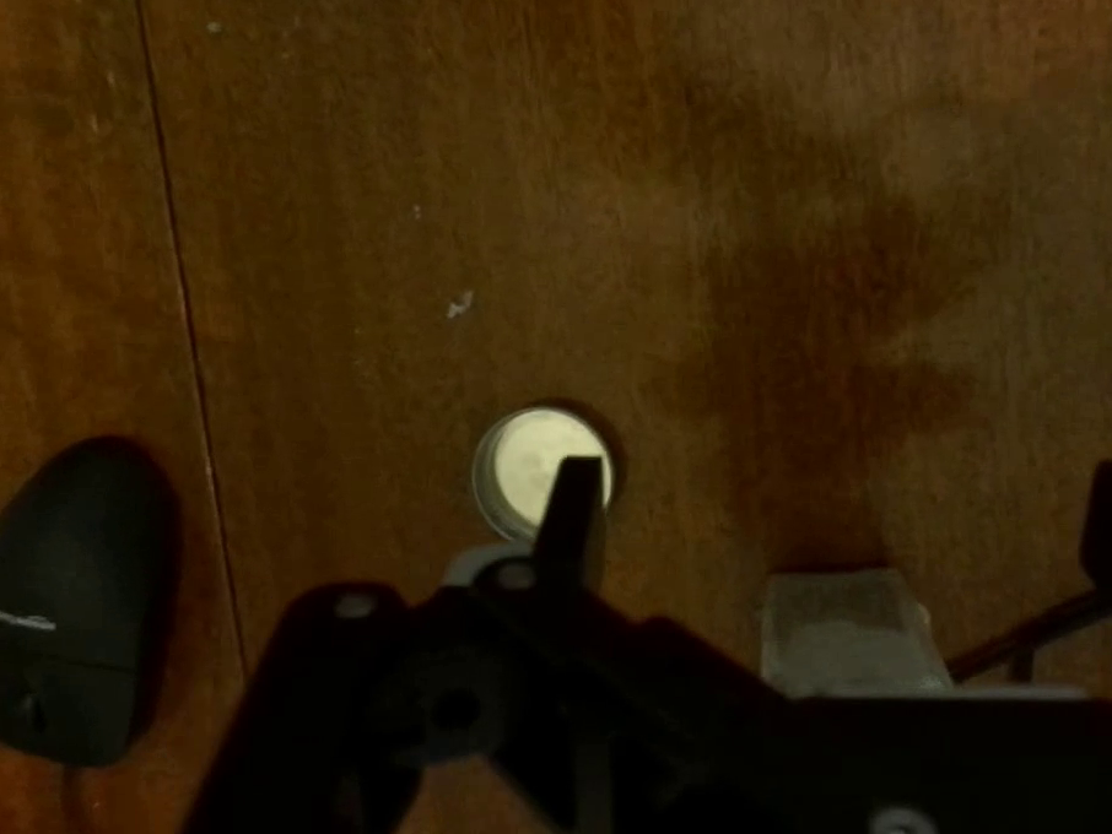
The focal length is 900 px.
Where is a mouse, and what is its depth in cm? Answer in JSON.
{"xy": [68, 580], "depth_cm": 27.4}
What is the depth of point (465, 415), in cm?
28.3
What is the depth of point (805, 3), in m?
0.258
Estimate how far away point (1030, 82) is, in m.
0.255
